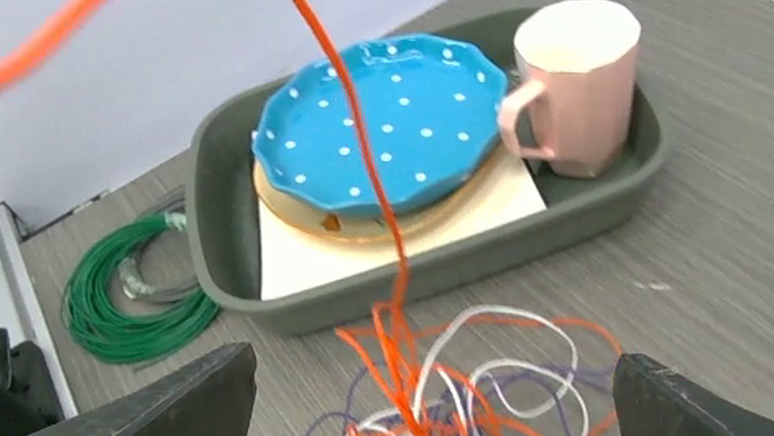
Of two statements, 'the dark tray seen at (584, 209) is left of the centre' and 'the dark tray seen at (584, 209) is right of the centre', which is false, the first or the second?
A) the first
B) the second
A
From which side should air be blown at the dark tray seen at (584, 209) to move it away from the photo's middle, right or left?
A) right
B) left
B
